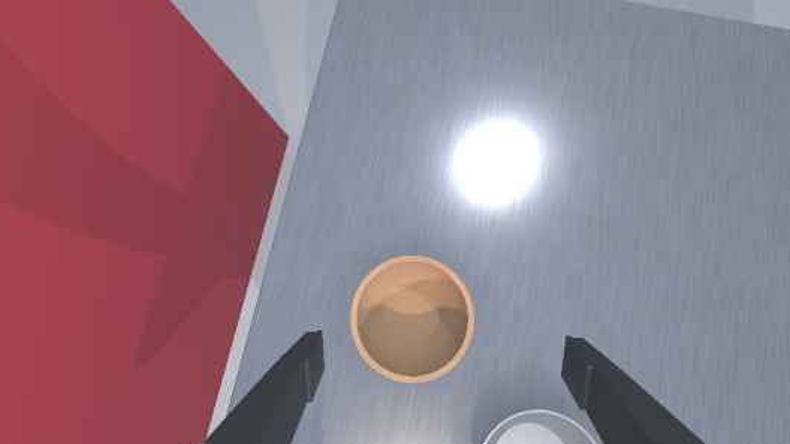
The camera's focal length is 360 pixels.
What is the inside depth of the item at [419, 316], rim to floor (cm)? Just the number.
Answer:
3.8
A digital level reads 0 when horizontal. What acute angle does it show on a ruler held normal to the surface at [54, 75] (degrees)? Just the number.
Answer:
0
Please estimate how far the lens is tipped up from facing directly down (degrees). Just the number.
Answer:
9
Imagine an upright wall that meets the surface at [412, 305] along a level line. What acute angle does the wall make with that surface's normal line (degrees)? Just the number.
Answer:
0
